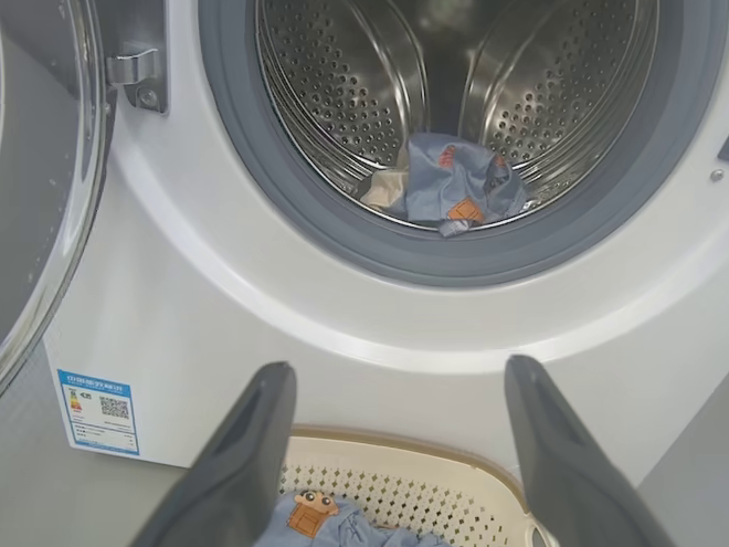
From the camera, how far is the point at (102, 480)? I'd estimate 57.0 centimetres.
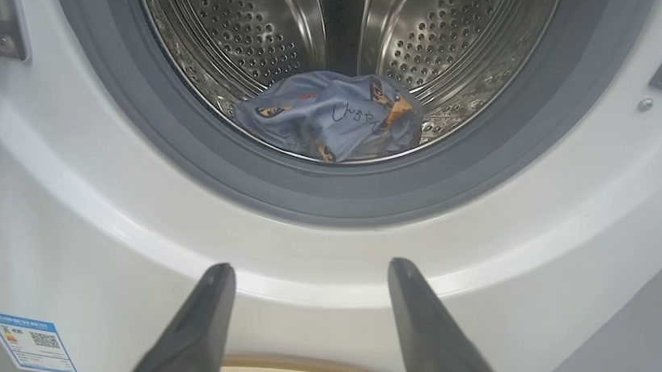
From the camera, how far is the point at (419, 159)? I'd estimate 32.4 centimetres.
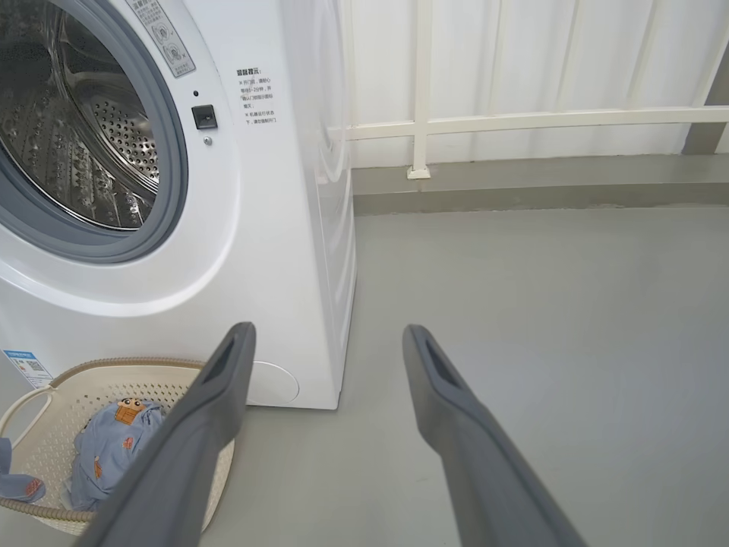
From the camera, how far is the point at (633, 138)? I'd estimate 127.1 centimetres.
